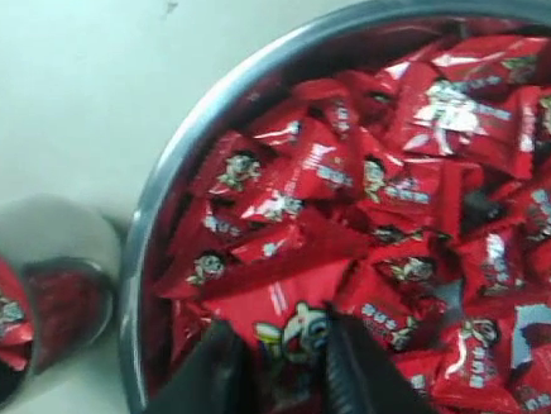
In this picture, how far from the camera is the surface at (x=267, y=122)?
About 22.9 cm.
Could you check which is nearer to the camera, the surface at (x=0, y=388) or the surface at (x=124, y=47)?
The surface at (x=0, y=388).
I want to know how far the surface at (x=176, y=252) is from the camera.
About 23.8 cm.
